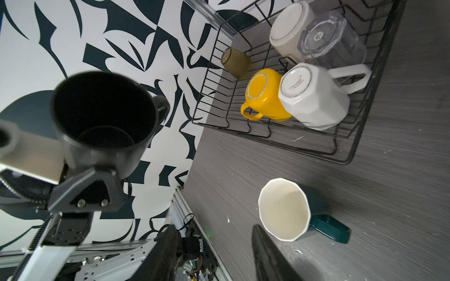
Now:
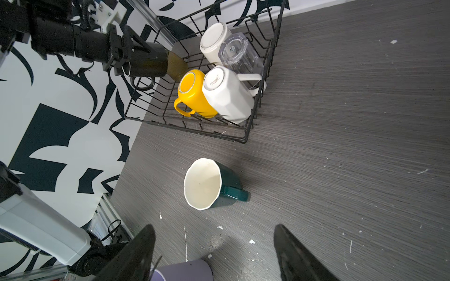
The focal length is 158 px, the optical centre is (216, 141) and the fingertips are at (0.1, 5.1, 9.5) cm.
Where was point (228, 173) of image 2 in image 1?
[310, 195]
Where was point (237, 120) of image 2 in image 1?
[324, 126]
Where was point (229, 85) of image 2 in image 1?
[318, 88]
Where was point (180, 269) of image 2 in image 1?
out of view
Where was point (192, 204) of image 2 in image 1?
[269, 228]
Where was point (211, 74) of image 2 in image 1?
[290, 76]
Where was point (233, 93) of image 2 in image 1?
[323, 97]
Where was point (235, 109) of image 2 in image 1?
[324, 116]
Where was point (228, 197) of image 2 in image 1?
[316, 230]
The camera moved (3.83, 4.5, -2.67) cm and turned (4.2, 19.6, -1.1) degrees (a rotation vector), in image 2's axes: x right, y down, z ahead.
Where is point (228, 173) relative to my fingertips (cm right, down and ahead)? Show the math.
Same point in image 1: (310, 195)
Lens distortion: small
With the camera's turn undone = (310, 195) rotated by (-4.2, -19.6, 1.1) degrees = (248, 202)
Shift in y = 202 - 173 = 29 px
Pixels from centre = 202 - 141 = 61 px
Depth = (focal length × move down - pixels from centre × move ahead) / shift = (158 × 4.5 - 61 × (-2.67)) / 29 = (711 - (-162.87)) / 29 = 873.87 / 29 = 30.1 cm
Right of the camera ≈ 2.3 cm
Down from the camera ≈ 5.7 cm
From the fingertips = (right, down, depth) - fingertips = (2.3, 5.7, 30.1) - (0.1, 5.1, 9.5) = (2.2, 0.6, 20.6) cm
Is that point where the fingertips would close? no
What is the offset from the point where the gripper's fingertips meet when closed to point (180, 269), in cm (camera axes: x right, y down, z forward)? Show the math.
Same point in image 1: out of view, so can't triangulate
Estimated depth ≈ 28.4 cm
Right of the camera ≈ -6.4 cm
Down from the camera ≈ 21.5 cm
From the fingertips = (right, down, depth) - fingertips = (-6.4, 21.5, 28.4) - (0.1, 5.1, 9.5) = (-6.5, 16.4, 18.9) cm
Is that point where the fingertips would close? no
